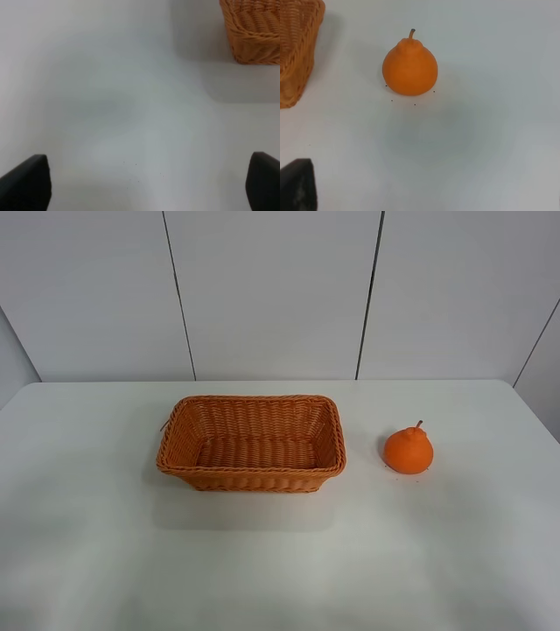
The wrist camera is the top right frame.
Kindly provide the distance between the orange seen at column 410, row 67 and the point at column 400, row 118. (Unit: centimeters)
8
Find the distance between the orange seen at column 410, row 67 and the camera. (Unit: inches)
18
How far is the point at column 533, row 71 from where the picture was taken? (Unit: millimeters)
515
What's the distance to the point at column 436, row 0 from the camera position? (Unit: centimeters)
67
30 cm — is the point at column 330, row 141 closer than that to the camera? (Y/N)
N
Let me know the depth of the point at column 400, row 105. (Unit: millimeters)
491
